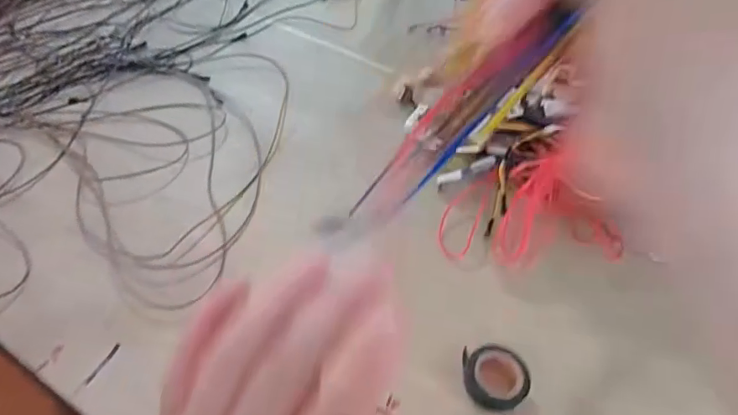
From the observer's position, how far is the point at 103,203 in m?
0.504

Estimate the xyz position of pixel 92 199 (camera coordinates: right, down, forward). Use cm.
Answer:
(-29.5, -0.9, 50.8)

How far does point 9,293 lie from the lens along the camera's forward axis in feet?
1.424

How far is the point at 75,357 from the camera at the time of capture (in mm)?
410

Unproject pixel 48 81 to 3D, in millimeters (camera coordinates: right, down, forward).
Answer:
(-424, -166, 620)

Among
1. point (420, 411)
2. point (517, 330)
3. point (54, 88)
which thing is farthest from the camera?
point (54, 88)

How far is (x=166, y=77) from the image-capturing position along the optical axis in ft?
2.125

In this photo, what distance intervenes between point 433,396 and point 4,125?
1.896 ft

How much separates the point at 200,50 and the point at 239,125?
0.172m

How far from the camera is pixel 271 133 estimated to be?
1.926ft

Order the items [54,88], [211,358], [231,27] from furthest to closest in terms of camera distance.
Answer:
[231,27], [54,88], [211,358]

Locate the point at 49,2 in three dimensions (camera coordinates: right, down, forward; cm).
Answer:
(-50.6, -32.4, 74.1)

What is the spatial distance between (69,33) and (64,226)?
0.373 meters

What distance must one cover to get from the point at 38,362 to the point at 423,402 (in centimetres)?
32.1

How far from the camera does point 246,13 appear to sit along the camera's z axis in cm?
74.3

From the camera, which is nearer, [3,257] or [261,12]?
[3,257]

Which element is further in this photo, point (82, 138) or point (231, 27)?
point (231, 27)

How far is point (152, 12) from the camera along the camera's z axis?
0.736 m

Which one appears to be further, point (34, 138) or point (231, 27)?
point (231, 27)

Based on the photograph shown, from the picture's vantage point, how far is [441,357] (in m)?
0.443

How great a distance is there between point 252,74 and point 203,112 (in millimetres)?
93

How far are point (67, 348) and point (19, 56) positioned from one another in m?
0.470

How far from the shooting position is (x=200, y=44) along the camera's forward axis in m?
0.692
